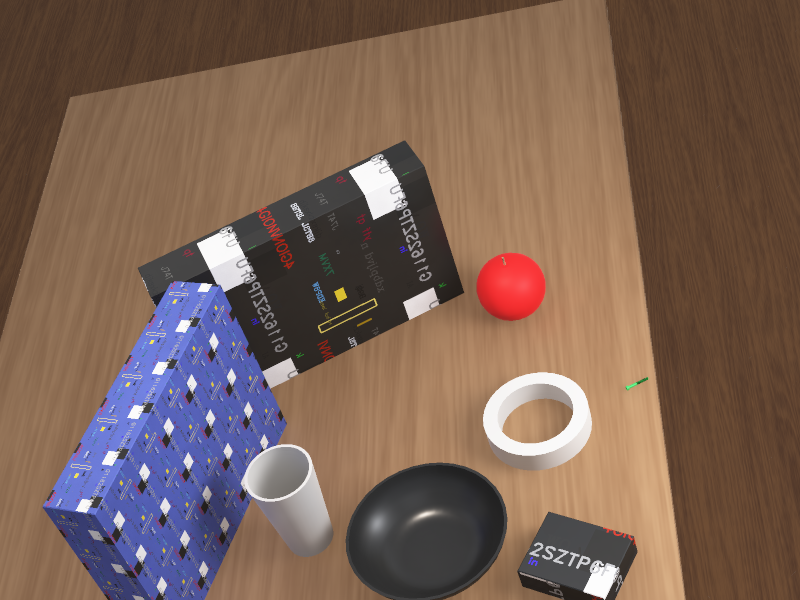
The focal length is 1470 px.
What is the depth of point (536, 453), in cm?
141.7
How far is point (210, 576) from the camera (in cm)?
143.2
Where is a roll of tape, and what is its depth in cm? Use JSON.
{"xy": [546, 449], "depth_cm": 141.8}
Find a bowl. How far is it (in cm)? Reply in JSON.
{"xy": [426, 532], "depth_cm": 141.0}
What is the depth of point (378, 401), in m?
1.547
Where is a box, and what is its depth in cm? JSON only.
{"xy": [325, 263], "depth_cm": 152.2}
